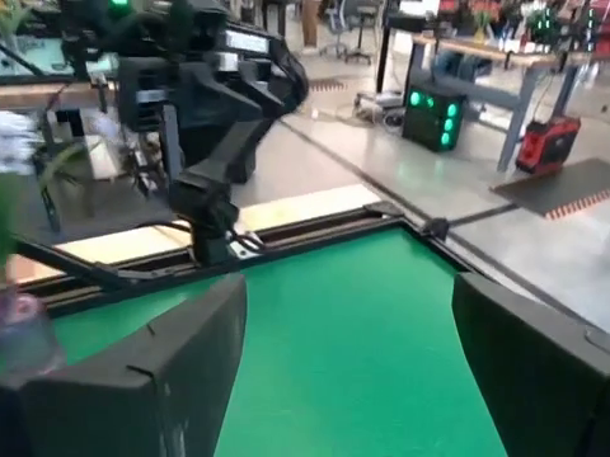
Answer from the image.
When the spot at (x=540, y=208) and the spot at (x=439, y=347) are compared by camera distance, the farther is the spot at (x=540, y=208).
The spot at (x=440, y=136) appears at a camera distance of 3500 millimetres.
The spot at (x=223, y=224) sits 621 millimetres from the camera.
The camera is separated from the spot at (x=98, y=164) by 2489 millimetres.
